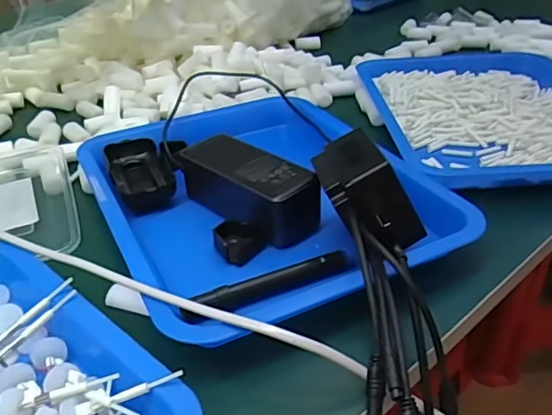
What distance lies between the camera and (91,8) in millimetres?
904

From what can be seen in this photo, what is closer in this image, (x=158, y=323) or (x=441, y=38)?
(x=158, y=323)

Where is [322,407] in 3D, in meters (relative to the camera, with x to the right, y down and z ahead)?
(0.027, 0.117, 0.316)

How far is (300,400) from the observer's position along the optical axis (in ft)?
1.061

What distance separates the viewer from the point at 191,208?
1.647 ft

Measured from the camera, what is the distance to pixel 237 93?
0.709 meters

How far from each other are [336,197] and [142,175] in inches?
9.92

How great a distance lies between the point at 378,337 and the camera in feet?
1.029

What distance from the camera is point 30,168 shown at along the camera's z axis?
544mm

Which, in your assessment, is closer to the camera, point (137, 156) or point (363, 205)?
point (363, 205)

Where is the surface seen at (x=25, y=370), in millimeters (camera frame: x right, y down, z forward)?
(-151, 98, 325)

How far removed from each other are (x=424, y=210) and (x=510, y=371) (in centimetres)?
92.1

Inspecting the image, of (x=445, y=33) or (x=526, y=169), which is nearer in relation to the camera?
(x=526, y=169)

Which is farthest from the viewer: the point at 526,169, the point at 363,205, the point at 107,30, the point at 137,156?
the point at 107,30

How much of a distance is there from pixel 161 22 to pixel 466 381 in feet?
3.233

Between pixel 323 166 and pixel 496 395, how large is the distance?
989 mm

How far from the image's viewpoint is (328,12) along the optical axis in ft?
3.049

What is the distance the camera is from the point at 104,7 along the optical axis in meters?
0.893

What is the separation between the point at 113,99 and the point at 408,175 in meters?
0.386

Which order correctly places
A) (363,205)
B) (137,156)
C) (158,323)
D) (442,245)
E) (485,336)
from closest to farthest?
(158,323) < (363,205) < (442,245) < (137,156) < (485,336)

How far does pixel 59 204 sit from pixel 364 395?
32.5 centimetres

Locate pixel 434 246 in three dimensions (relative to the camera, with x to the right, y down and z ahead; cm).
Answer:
(12.7, 3.1, 43.2)

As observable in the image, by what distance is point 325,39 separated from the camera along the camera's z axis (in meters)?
0.992
